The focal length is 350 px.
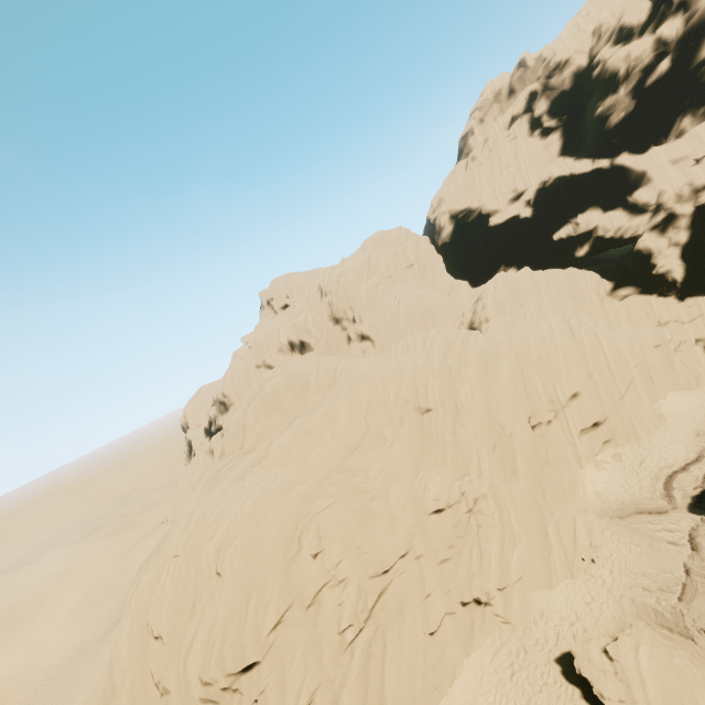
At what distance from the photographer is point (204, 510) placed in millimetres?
18609

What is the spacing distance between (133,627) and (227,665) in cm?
570

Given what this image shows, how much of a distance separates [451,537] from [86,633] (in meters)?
31.3

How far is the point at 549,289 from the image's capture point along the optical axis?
38719 millimetres

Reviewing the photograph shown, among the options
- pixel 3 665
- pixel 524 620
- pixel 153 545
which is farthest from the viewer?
pixel 153 545

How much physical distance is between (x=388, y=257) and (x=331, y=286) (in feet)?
37.1

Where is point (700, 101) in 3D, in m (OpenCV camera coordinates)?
(32.54, -23.46, 33.00)

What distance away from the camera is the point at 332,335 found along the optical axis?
142 ft

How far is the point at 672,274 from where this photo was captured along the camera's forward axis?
33.5m

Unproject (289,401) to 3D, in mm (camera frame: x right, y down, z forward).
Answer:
(-4871, 3770, 27109)

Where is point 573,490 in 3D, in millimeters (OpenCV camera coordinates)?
(14891, 9321, 23766)

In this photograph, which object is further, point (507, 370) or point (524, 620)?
point (507, 370)

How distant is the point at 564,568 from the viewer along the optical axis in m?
19.1

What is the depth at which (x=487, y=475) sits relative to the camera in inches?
886

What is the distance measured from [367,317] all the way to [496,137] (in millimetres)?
34246

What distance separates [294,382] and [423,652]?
60.2 ft

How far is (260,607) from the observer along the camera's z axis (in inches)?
572

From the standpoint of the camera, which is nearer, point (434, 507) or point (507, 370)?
point (434, 507)

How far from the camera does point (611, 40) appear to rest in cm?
3688

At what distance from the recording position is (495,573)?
18.9m

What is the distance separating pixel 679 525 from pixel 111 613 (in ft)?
137

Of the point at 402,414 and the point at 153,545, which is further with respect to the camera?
the point at 153,545

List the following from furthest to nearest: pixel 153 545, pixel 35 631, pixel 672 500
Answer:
1. pixel 153 545
2. pixel 35 631
3. pixel 672 500
